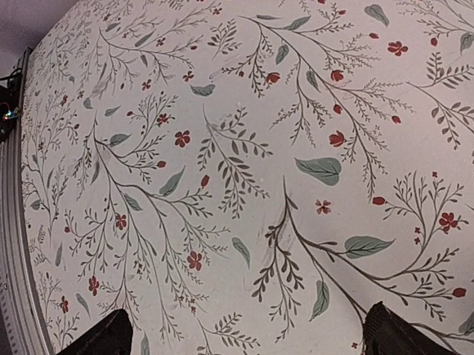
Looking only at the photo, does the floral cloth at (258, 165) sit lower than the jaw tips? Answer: no
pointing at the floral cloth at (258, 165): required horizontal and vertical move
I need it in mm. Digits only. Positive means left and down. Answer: -9, -13
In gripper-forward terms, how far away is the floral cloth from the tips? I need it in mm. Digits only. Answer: 129
